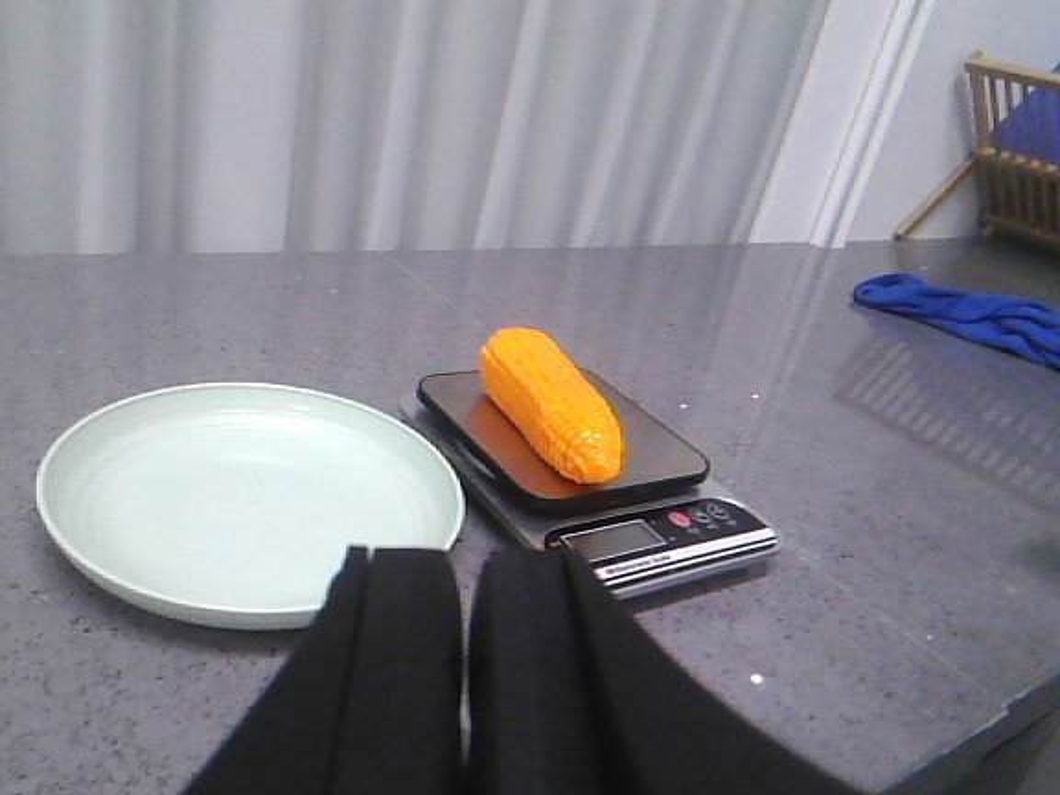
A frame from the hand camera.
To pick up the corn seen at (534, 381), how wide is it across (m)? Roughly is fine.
Best guess: 0.05 m.
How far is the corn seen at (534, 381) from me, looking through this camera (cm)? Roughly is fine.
50 cm from the camera.
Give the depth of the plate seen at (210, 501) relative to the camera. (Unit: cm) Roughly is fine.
Depth: 45 cm.
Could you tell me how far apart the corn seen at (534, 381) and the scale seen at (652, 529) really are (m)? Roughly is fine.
They're about 0.10 m apart.
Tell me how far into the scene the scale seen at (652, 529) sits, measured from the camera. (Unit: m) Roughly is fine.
Depth: 0.47 m.
